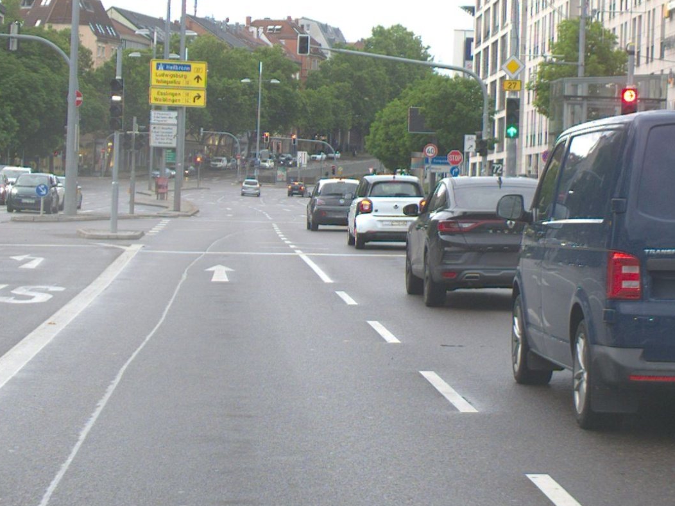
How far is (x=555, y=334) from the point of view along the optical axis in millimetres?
15658

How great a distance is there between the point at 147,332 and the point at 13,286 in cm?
892

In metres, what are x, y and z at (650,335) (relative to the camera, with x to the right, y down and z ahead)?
(1.79, 0.47, 12.70)

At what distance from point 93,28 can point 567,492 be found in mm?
61857

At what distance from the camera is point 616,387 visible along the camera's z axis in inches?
508

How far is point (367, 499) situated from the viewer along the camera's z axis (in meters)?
10.6

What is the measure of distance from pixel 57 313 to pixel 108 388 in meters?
8.97

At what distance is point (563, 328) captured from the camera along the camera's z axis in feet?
49.4

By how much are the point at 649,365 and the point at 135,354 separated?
7716 millimetres

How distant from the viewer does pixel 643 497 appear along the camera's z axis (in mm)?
10844

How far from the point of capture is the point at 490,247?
25220 mm

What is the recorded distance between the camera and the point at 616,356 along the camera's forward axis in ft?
41.9

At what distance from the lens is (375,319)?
2492 centimetres

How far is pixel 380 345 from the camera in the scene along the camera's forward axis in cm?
2087

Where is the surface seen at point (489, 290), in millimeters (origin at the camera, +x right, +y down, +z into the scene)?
(1777, 438, 25845)

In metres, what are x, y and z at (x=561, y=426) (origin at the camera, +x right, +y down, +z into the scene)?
(1.45, 1.12, 14.37)

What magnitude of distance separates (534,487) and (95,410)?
409cm

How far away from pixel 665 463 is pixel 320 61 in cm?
6503
